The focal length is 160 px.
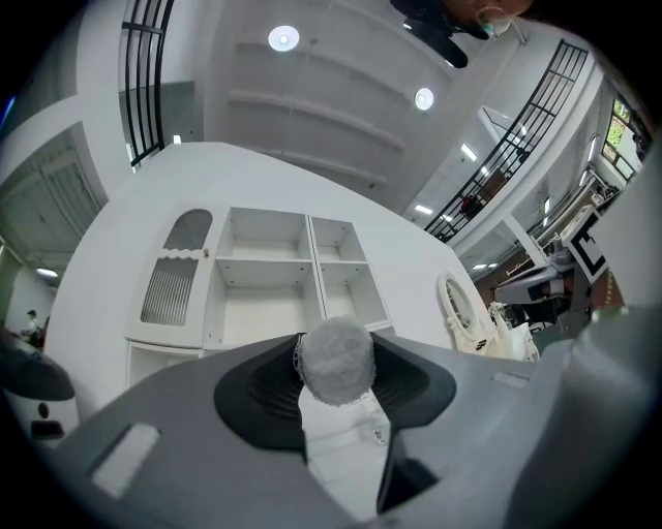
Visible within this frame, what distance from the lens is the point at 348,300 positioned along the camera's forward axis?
2.793 ft

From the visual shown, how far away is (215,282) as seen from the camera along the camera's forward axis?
1.580ft

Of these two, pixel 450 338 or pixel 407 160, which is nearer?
pixel 450 338

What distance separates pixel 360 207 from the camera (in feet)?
4.999

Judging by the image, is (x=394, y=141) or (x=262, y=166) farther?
(x=394, y=141)

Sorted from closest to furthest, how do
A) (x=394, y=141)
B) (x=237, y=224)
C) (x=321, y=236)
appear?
(x=237, y=224) → (x=321, y=236) → (x=394, y=141)

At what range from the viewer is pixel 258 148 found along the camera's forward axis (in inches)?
128.02

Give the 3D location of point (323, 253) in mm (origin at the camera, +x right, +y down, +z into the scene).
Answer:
(-63, -49, 986)

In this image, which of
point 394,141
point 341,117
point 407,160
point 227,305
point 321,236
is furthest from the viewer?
point 407,160

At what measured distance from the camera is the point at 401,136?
3440 millimetres

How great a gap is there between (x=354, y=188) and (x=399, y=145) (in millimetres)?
1885

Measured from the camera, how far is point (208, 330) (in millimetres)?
381

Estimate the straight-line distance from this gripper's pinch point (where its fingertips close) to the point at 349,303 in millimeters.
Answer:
759

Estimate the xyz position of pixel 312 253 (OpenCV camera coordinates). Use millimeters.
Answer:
(-87, -33, 660)

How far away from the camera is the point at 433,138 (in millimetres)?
3330

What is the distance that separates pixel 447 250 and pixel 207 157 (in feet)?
9.985

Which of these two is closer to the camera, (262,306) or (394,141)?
(262,306)

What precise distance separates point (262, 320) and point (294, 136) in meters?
4.379

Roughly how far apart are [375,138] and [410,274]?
4228 millimetres

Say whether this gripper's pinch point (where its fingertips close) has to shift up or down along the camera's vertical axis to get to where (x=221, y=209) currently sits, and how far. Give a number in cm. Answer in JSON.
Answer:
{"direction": "up", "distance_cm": 29.1}

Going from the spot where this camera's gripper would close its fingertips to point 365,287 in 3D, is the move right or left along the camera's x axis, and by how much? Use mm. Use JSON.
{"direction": "right", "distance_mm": 152}

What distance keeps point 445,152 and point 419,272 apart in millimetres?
4987

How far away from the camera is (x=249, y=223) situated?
2.442ft

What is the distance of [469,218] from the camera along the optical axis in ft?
9.916

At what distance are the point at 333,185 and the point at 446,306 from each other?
5.209 feet

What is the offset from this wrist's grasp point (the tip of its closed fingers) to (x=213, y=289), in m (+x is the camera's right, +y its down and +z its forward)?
(-0.421, 0.046, 0.347)

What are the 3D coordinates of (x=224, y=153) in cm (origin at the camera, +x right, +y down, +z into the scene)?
(-119.5, -119.5, 131.2)
